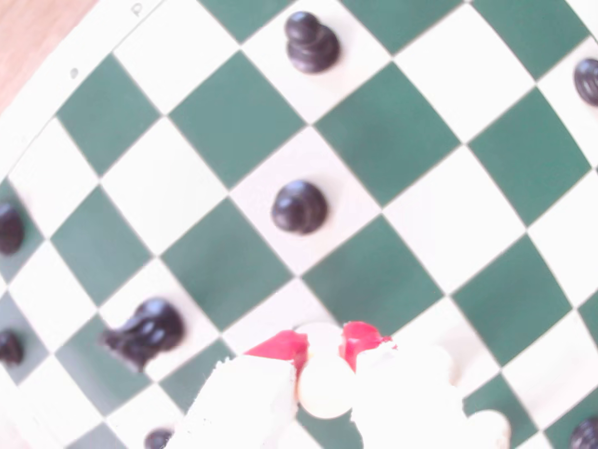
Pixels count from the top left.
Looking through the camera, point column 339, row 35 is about 16.7 centimeters away.
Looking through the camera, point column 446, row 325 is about 17.3 centimeters away.
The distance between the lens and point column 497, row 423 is 16.8 centimeters.
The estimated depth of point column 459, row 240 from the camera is 16.9 centimeters.
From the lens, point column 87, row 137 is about 18.5 centimeters away.
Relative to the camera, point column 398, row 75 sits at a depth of 16.6 centimeters.
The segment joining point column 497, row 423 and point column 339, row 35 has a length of 15.4 centimeters.
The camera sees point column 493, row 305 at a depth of 17.0 centimeters.
